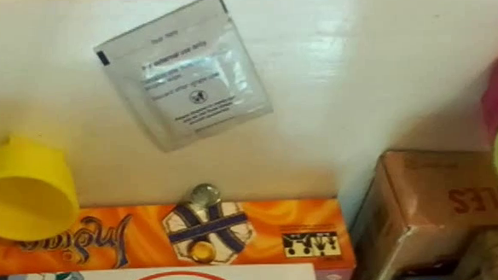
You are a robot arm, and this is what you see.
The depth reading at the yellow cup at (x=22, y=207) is 34.7 centimetres.
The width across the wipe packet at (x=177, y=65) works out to 6.3 centimetres.
